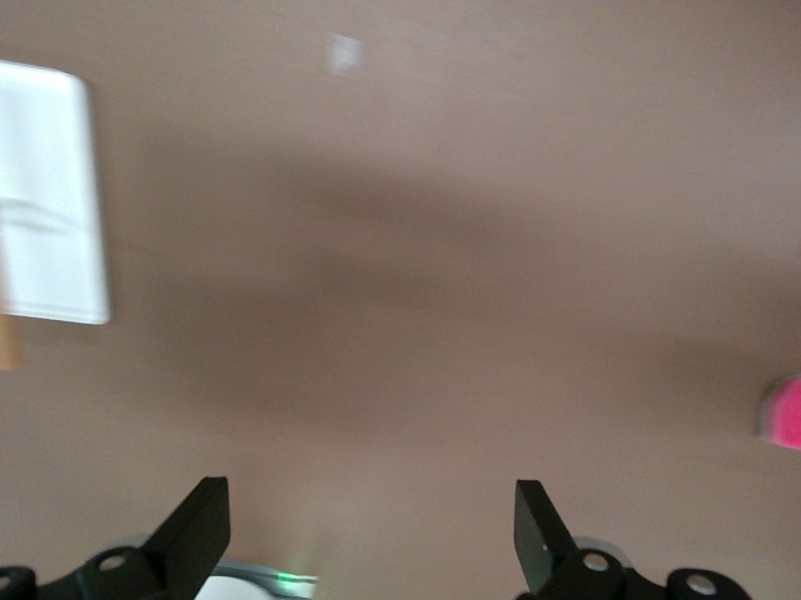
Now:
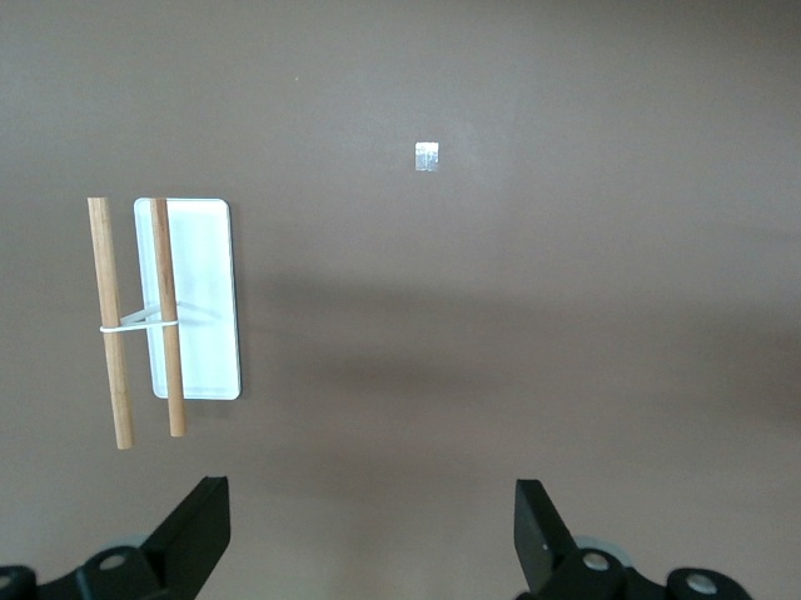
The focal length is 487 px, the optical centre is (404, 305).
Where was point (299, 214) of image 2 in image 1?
[179, 109]
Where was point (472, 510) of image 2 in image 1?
[365, 460]
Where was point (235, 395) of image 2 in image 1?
[105, 320]
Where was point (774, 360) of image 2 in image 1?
[700, 344]
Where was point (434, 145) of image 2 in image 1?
[356, 42]
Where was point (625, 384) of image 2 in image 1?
[542, 352]
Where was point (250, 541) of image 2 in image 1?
[125, 471]
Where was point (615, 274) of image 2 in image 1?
[551, 232]
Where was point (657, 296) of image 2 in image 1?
[594, 263]
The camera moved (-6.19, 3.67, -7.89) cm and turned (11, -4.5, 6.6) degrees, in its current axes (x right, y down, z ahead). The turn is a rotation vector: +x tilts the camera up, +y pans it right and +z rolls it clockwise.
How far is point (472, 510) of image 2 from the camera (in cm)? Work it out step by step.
Same point in image 1: (365, 460)
Lens distortion: small
With the camera's turn undone = (365, 460) rotated by (-11, 4.5, -6.6) degrees = (427, 572)
Disparity in y = 572 - 510 = 62 px
Pixels from centre = 572 - 305 = 267 px
Depth = (focal length · move down - pixels from centre · move ahead) / disparity = (487 · 3.67 - 267 · (-7.89)) / 62 = (1787.29 - (-2106.63)) / 62 = 3893.92 / 62 = 62.8 cm
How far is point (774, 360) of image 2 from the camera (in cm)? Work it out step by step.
Same point in image 1: (700, 344)
Lens distortion: small
With the camera's turn undone = (700, 344) rotated by (-11, 4.5, -6.6) degrees = (773, 405)
Disparity in y = 405 - 360 = 45 px
Pixels from centre = 405 - 305 = 100 px
Depth = (focal length · move down - pixels from centre · move ahead) / disparity = (487 · 3.67 - 100 · (-7.89)) / 45 = (1787.29 - (-789)) / 45 = 2576.29 / 45 = 57.3 cm
